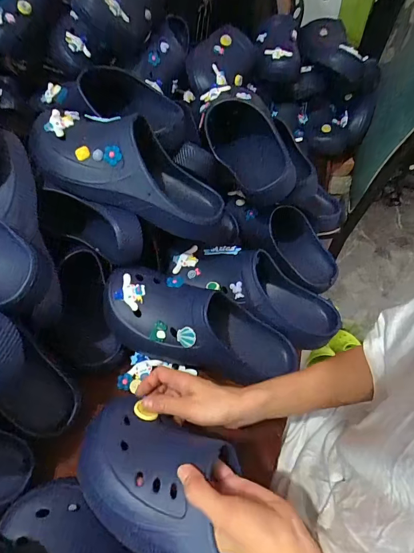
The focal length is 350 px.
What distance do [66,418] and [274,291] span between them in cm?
36.9

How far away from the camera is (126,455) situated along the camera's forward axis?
0.352 metres

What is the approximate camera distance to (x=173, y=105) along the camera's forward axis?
0.580 meters

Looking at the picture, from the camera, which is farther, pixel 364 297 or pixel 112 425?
pixel 364 297

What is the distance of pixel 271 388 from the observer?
40.6 cm

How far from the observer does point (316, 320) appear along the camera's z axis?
56.3 cm

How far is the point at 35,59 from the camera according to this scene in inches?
30.07

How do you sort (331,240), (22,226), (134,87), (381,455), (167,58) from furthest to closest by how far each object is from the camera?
(331,240), (167,58), (134,87), (22,226), (381,455)

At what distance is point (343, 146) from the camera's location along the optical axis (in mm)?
945

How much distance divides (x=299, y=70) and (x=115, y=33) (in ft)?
1.419

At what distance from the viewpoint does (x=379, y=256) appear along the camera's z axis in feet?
5.326

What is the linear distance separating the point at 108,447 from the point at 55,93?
59.3 centimetres

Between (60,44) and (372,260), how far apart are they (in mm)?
1440

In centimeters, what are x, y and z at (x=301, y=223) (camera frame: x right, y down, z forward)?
(18.9, -10.6, 69.8)

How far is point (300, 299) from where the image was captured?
0.590 m

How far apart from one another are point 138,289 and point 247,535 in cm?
31.4

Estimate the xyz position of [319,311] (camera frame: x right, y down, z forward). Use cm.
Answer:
(18.9, 5.9, 57.9)

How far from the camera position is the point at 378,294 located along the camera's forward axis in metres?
1.468

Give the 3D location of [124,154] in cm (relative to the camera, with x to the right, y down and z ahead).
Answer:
(-11.0, -16.1, 46.1)

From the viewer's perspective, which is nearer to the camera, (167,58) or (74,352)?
(74,352)

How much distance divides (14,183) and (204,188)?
265 mm

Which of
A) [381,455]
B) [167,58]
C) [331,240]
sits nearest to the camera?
[381,455]
